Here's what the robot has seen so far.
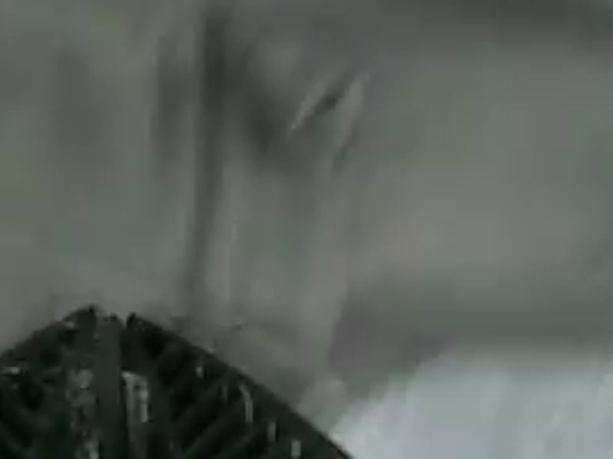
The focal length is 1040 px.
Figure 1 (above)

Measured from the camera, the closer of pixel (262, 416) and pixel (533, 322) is pixel (262, 416).
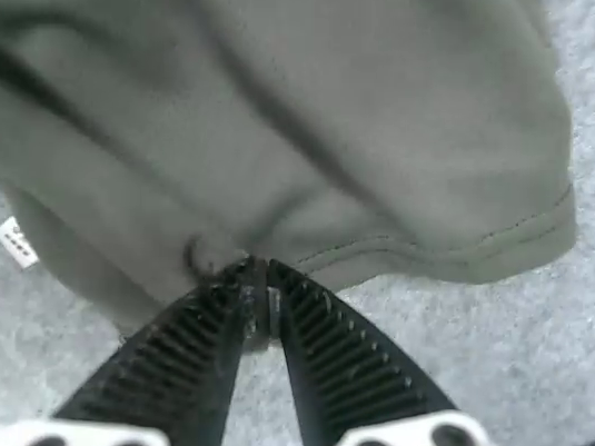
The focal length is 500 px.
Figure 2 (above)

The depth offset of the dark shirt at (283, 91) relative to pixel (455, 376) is -59 millimetres.
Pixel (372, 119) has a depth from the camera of 147 millimetres.
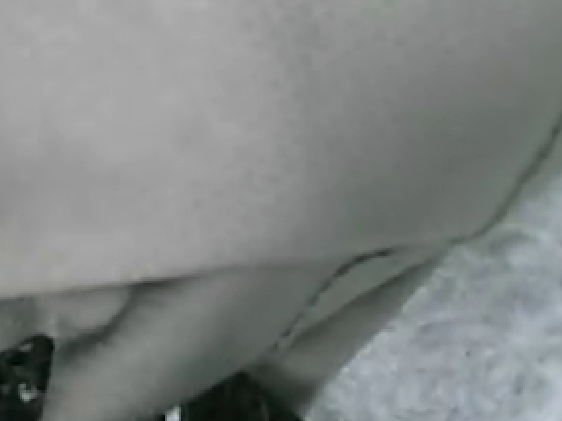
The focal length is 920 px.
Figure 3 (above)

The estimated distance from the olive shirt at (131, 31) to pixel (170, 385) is 43 millimetres.
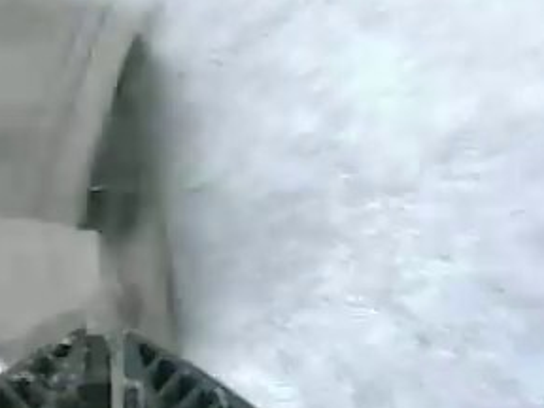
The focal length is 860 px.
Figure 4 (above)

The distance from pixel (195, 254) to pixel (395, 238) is 67 millimetres.
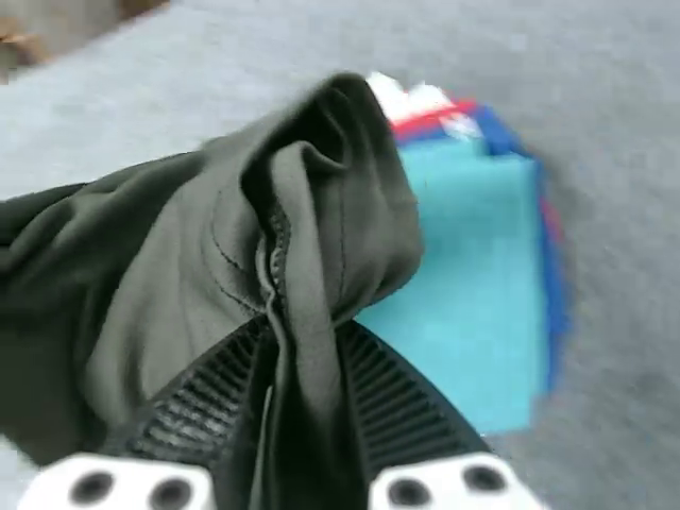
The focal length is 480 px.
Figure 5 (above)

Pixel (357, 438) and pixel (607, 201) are 275 millimetres apart.
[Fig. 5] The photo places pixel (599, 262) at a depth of 295 millimetres.
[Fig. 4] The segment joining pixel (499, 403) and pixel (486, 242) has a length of 52 millimetres.
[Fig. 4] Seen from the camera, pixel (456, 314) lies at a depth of 288 millimetres.
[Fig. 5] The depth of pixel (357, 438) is 88 millimetres.
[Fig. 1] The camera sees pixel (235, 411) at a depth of 117 millimetres.
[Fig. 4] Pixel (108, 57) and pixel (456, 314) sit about 149 millimetres from each other.
